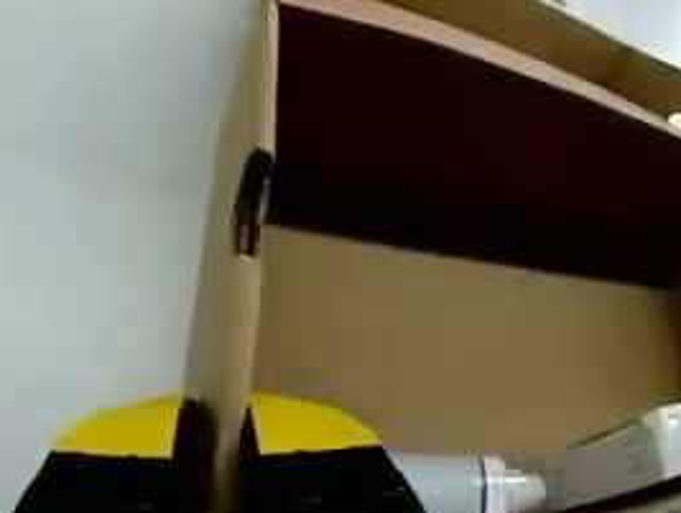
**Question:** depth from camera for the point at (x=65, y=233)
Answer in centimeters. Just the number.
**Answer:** 18.6

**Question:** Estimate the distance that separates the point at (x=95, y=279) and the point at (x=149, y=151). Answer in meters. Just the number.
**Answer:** 0.065

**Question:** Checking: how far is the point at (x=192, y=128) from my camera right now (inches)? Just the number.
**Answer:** 9.1

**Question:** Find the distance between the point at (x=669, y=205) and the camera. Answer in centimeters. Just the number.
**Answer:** 25.3

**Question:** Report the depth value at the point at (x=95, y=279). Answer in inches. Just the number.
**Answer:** 7.2

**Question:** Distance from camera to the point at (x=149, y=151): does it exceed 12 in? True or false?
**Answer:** false

